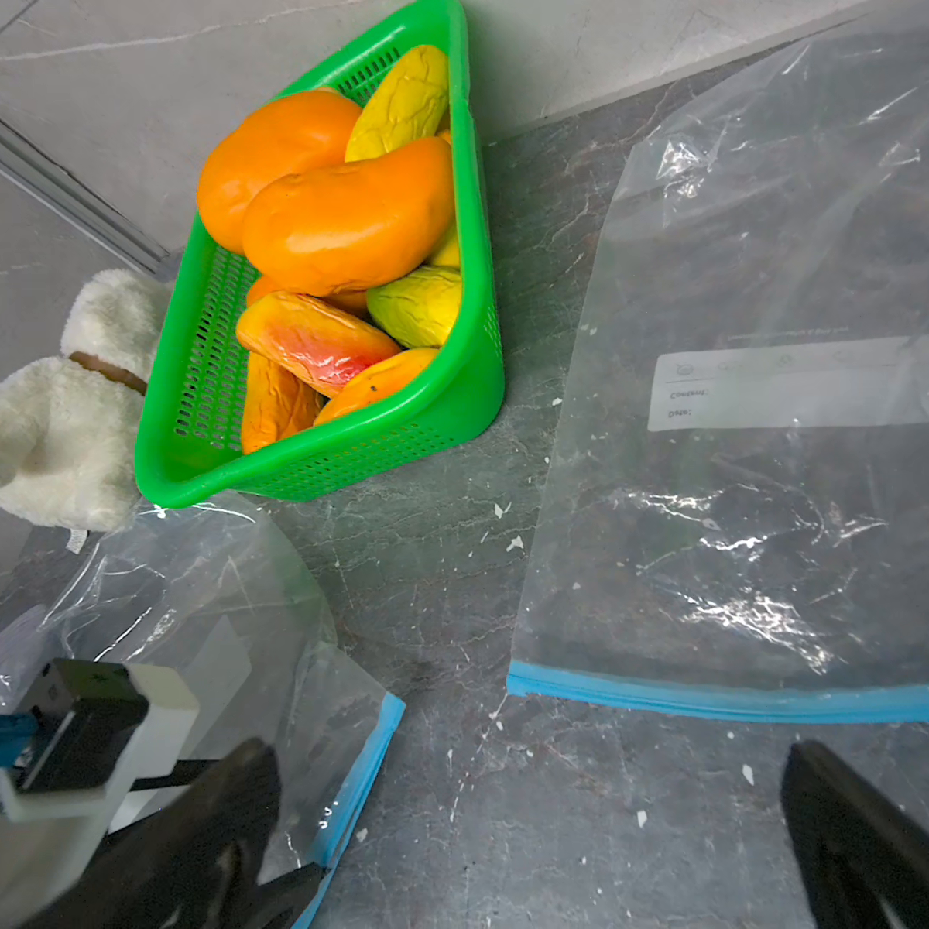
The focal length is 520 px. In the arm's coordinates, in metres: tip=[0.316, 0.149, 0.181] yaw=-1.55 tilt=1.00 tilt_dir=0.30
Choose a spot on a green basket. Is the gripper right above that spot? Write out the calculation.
Green basket: pixel (207, 353)
Where the gripper would land: (691, 760)
Offset right in the image ≈ -0.317 m
Offset up in the image ≈ 0.255 m
Image right, in the arm's axes = (cos(yaw), sin(yaw)) = (cos(-1.55), sin(-1.55)) = (0.021, -1.000)
Image up, in the arm's axes = (-sin(yaw), cos(yaw)) = (1.000, 0.021)
Move = offset right × image right + offset up × image up = -0.317 × (0.021, -1.000) + 0.255 × (1.000, 0.021) = (0.248, 0.322) m
Goal = tip + move = (0.316, 0.149) + (0.248, 0.322) = (0.564, 0.471) m
Length of the move = √(0.248² + 0.322²) = 0.406 m
Lined up (within 0.02 m)? 0.406 ≥ 0.02, so no
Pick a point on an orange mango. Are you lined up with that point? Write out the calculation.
Orange mango: pixel (310, 337)
Where the gripper would land: (691, 760)
Offset right in the image ≈ -0.213 m
Offset up in the image ≈ 0.238 m
Image right, in the arm's axes = (cos(yaw), sin(yaw)) = (cos(-1.55), sin(-1.55)) = (0.021, -1.000)
Image up, in the arm's axes = (-sin(yaw), cos(yaw)) = (1.000, 0.021)
Move = offset right × image right + offset up × image up = -0.213 × (0.021, -1.000) + 0.238 × (1.000, 0.021) = (0.234, 0.218) m
Goal = tip + move = (0.316, 0.149) + (0.234, 0.218) = (0.550, 0.367) m
Length of the move = √(0.234² + 0.218²) = 0.320 m
Lined up (within 0.02 m)? 0.320 ≥ 0.02, so no
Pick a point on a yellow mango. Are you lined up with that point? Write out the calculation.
Yellow mango: pixel (403, 114)
Where the gripper would land: (691, 760)
Offset right in the image ≈ -0.134 m
Offset up in the image ≈ 0.376 m
Image right, in the arm's axes = (cos(yaw), sin(yaw)) = (cos(-1.55), sin(-1.55)) = (0.021, -1.000)
Image up, in the arm's axes = (-sin(yaw), cos(yaw)) = (1.000, 0.021)
Move = offset right × image right + offset up × image up = -0.134 × (0.021, -1.000) + 0.376 × (1.000, 0.021) = (0.373, 0.142) m
Goal = tip + move = (0.316, 0.149) + (0.373, 0.142) = (0.689, 0.291) m
Length of the move = √(0.373² + 0.142²) = 0.399 m
Lined up (within 0.02 m)? 0.399 ≥ 0.02, so no
